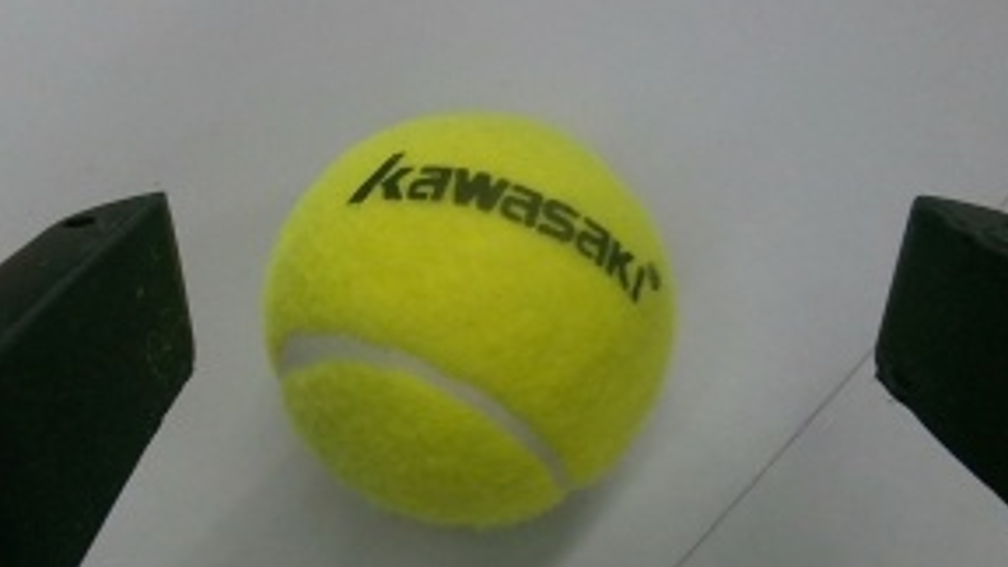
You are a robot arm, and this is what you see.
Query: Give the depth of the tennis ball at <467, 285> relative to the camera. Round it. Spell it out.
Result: Four inches
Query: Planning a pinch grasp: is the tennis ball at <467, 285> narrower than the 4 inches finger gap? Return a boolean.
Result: True
